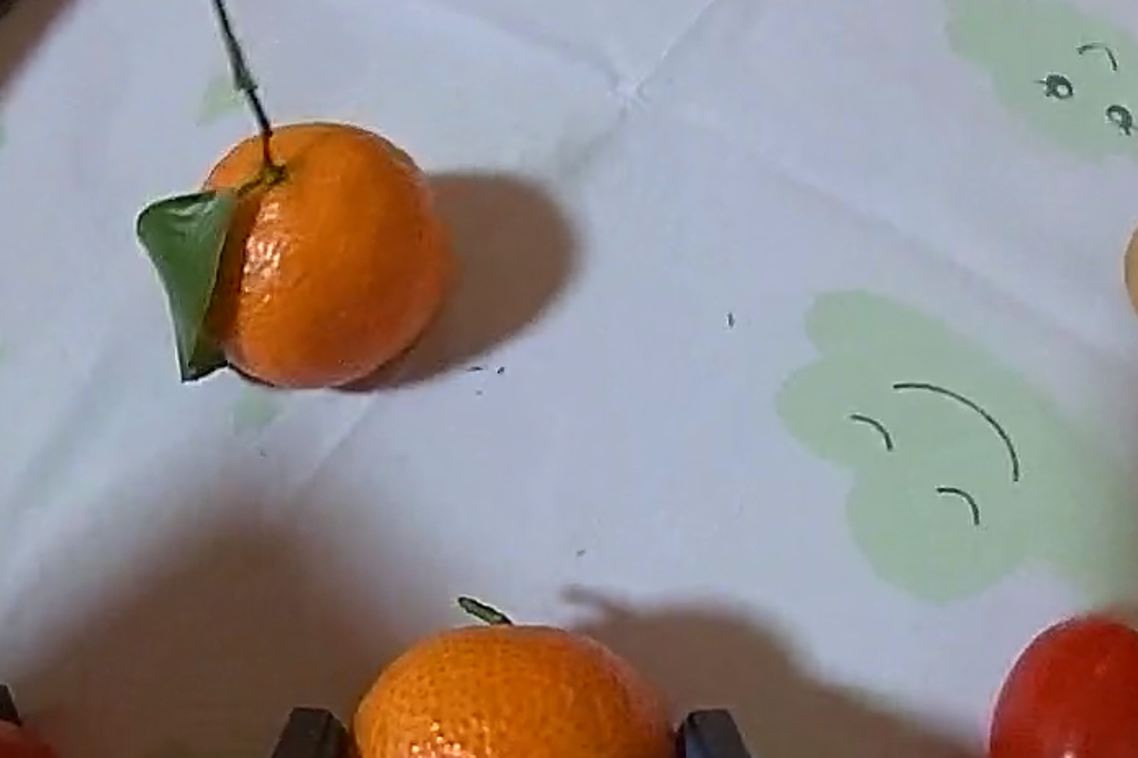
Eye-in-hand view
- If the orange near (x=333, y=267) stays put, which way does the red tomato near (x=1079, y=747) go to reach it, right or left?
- Left
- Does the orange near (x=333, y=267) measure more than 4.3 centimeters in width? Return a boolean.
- False
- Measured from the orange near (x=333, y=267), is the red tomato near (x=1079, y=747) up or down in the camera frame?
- Down
